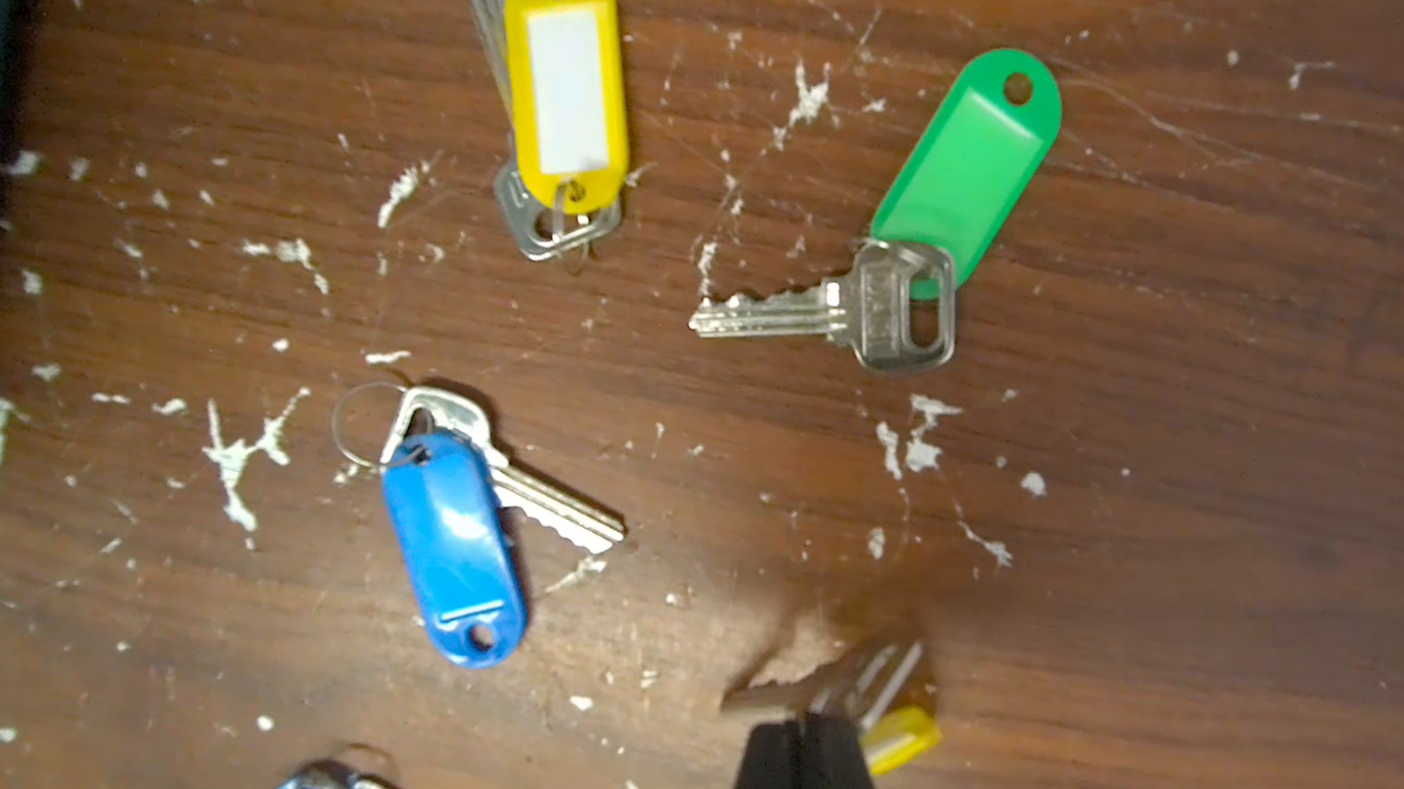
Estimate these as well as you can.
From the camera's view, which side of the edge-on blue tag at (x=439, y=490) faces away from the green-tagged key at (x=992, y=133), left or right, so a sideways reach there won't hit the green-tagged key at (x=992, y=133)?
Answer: Left
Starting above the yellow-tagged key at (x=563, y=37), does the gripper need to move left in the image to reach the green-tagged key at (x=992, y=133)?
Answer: No
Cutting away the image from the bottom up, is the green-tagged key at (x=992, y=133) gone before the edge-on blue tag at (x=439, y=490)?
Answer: No
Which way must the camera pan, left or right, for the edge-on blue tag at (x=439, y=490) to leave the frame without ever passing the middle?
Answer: Right
